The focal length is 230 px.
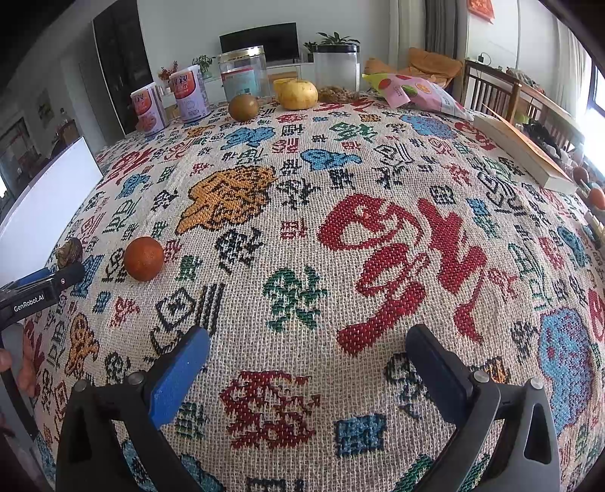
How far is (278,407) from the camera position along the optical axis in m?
0.09

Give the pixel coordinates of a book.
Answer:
(521,151)

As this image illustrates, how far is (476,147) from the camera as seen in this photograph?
23.6 cm

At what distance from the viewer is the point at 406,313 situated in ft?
0.38

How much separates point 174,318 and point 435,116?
18.42 inches

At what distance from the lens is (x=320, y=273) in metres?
0.14

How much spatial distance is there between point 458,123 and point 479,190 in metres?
0.25

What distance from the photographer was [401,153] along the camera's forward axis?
21.9 centimetres

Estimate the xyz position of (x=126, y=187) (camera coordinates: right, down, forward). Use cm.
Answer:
(-24.8, -10.2, 24.0)

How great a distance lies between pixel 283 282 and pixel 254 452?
95 mm

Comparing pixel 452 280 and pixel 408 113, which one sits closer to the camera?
pixel 452 280

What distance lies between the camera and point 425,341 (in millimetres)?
84

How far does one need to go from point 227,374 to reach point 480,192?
0.25 metres

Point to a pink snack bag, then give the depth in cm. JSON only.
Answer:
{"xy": [420, 92], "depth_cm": 29.2}

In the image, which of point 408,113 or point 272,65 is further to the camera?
point 272,65

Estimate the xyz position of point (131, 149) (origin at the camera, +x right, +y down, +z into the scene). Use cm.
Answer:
(-36.8, -23.5, 34.6)

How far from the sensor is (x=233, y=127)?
0.30 meters

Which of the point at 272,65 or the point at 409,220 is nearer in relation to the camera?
the point at 409,220

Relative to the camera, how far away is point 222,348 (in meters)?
0.11

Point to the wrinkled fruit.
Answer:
[70, 250]
